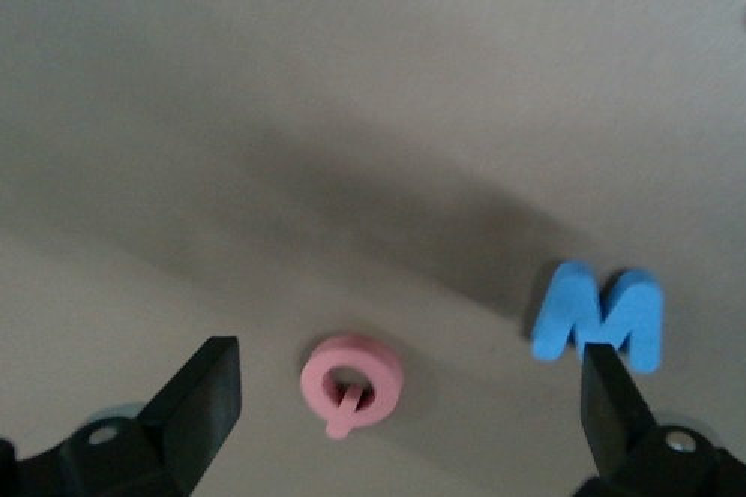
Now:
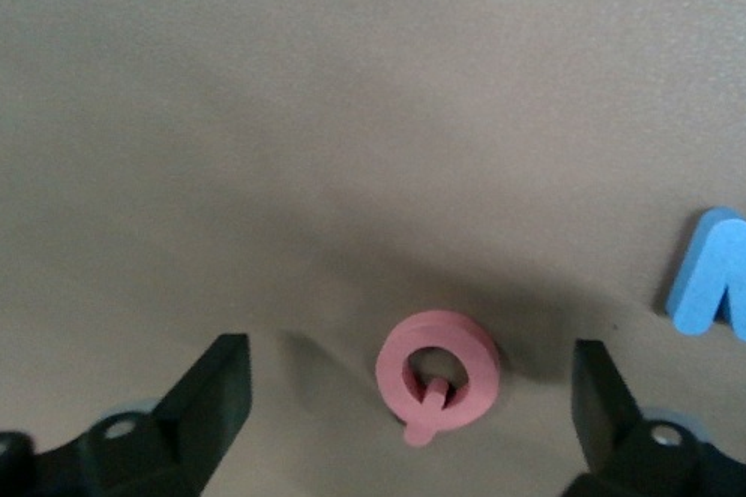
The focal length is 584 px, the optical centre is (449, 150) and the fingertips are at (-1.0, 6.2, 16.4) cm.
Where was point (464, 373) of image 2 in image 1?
[371, 385]
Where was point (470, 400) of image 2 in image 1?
[377, 405]
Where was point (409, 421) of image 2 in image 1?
[329, 419]
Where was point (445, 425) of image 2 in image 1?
[357, 424]
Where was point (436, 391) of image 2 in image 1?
[351, 398]
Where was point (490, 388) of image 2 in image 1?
[392, 397]
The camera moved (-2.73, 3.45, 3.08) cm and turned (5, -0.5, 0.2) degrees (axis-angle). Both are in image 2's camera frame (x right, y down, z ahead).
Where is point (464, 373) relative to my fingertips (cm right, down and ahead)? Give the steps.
Same point in image 1: (371, 385)
Lens distortion: small
Without the rotation = (371, 385) rotated by (-5, 0.5, -0.2) degrees = (374, 446)
Parallax in x = 374 - 464 = -90 px
Pixels from centre = 374 - 449 = -75 px
Depth = (focal length * move right - pixels from centre * move ahead) / parallax = (584 * (-2.73) - (-75) * 3.08) / (-90) = (-1594.32 - (-231)) / (-90) = -1363.32 / (-90) = 15.1 cm
Right of the camera = (x - centre x) * depth / focal length = (464 - 449) * 15.1 / 584 = 0.4 cm
Down from the camera = (y - centre y) * depth / focal length = (373 - 150) * 15.1 / 584 = 5.8 cm
Offset = (right, down, depth) - fingertips = (0.4, 5.8, 15.1) - (-1.0, 6.2, 16.4) = (1.4, -0.4, -1.3) cm
Between the fingers? yes
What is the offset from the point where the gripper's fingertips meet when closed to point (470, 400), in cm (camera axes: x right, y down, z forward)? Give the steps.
Same point in image 1: (377, 405)
Lens distortion: small
Without the rotation = (377, 405) rotated by (-5, 0.5, -0.2) degrees = (380, 468)
Parallax in x = 380 - 470 = -90 px
Pixels from centre = 380 - 449 = -69 px
Depth = (focal length * move right - pixels from centre * move ahead) / parallax = (584 * (-2.73) - (-69) * 3.08) / (-90) = (-1594.32 - (-212.52)) / (-90) = -1381.8 / (-90) = 15.4 cm
Right of the camera = (x - centre x) * depth / focal length = (470 - 449) * 15.4 / 584 = 0.6 cm
Down from the camera = (y - centre y) * depth / focal length = (400 - 150) * 15.4 / 584 = 6.6 cm
Offset = (right, down, depth) - fingertips = (0.6, 6.6, 15.4) - (-1.0, 6.2, 16.4) = (1.6, 0.4, -1.0) cm
Between the fingers? yes
